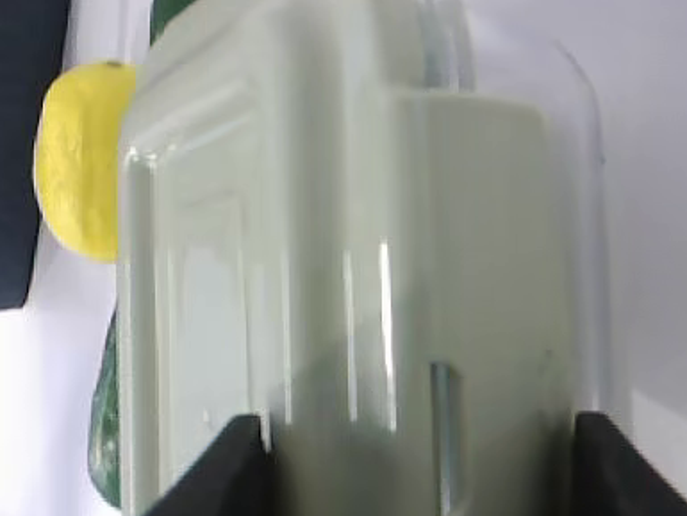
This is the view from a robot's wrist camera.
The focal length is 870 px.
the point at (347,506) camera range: 9.8 centimeters.
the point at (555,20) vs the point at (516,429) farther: The point at (555,20).
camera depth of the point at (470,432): 9.5 centimeters.
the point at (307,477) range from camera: 10.2 centimeters.
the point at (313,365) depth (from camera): 10.2 centimeters.
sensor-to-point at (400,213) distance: 9.5 centimeters.
